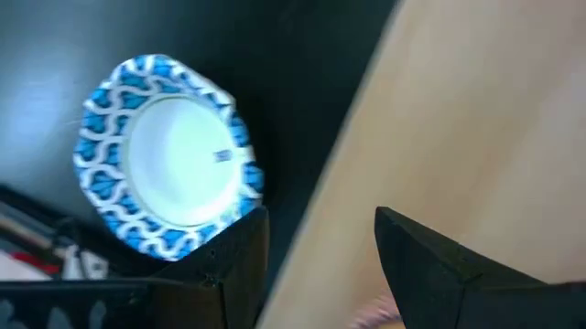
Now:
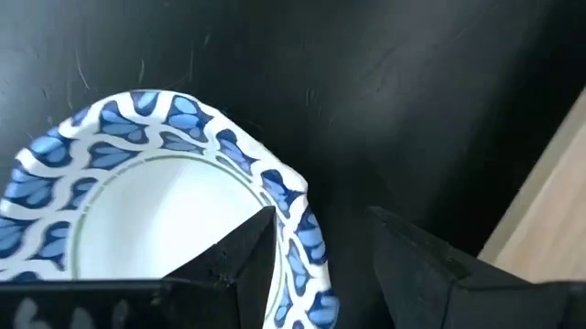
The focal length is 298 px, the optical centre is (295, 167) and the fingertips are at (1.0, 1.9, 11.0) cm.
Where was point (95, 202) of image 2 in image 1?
[132, 131]
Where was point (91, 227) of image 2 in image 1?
[133, 147]
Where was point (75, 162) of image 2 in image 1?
[114, 104]
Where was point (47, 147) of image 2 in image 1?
[97, 95]
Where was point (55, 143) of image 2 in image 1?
[101, 93]
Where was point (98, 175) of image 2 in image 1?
[129, 113]
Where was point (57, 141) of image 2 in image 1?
[102, 91]
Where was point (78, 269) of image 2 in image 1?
[130, 172]
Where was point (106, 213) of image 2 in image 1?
[140, 138]
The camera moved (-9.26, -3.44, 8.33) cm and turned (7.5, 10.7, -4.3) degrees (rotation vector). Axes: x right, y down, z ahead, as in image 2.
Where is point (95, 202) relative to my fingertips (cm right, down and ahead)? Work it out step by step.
In image 1: (132, 131)
Lens distortion: small
Without the rotation = (132, 131) rotated by (-7.5, -10.7, 4.3) degrees = (55, 152)
Parallax in y = 152 - 202 = -50 px
Pixels from centre = 152 - 167 = -15 px
Depth = (focal length * move down - pixels from centre * move ahead) / parallax = (298 * (-3.44) - (-15) * 8.33) / (-50) = (-1025.12 - (-124.95)) / (-50) = -900.17 / (-50) = 18.0 cm
Right of the camera ≈ -12.2 cm
Down from the camera ≈ 2.2 cm
Offset = (right, down, depth) - fingertips = (-12.2, 2.2, 18.0) - (1.0, 1.9, 11.0) = (-13.2, 0.3, 7.0) cm
Would closing now pinch that exact spot? no
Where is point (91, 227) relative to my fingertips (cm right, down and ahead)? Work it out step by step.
In image 1: (133, 147)
Lens distortion: small
Without the rotation = (133, 147) rotated by (-7.5, -10.7, 4.3) degrees = (53, 170)
Parallax in y = 170 - 227 = -57 px
Pixels from centre = 170 - 167 = 3 px
Depth = (focal length * move down - pixels from centre * move ahead) / parallax = (298 * (-3.44) - 3 * 8.33) / (-57) = (-1025.12 - 24.99) / (-57) = -1050.11 / (-57) = 18.4 cm
Right of the camera ≈ -12.9 cm
Down from the camera ≈ 3.8 cm
Offset = (right, down, depth) - fingertips = (-12.9, 3.8, 18.4) - (1.0, 1.9, 11.0) = (-13.9, 1.9, 7.4) cm
Would closing now pinch that exact spot? no
